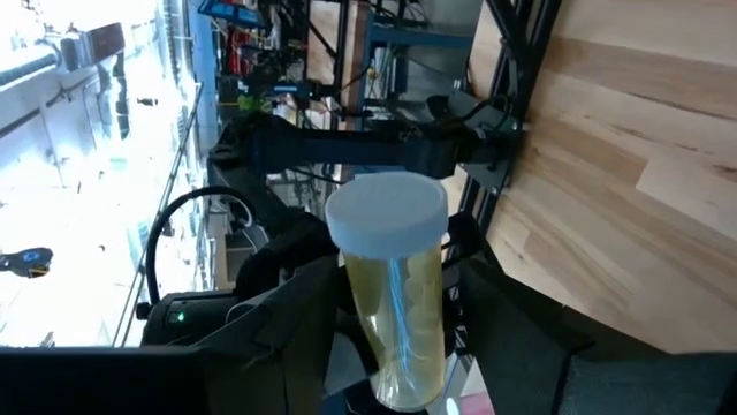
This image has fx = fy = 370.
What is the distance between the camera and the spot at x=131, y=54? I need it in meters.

5.1

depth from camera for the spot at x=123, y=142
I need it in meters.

5.0

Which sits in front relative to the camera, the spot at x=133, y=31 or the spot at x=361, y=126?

spot at x=361, y=126

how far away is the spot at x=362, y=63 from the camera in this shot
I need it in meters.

1.5

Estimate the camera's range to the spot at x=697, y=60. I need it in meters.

0.3

